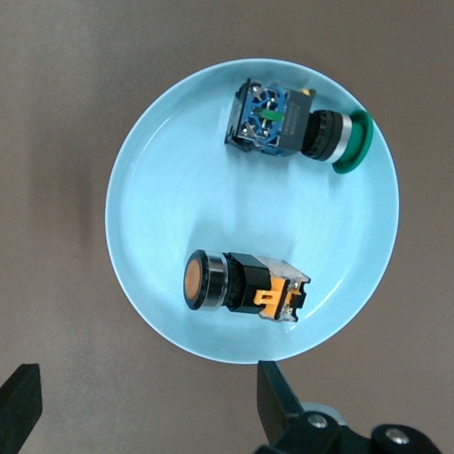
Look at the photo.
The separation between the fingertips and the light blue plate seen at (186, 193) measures 11 cm.
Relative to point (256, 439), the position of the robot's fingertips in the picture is higher.
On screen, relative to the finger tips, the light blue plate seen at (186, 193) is higher.
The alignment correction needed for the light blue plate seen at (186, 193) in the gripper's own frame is 2 cm to the right and 8 cm up.
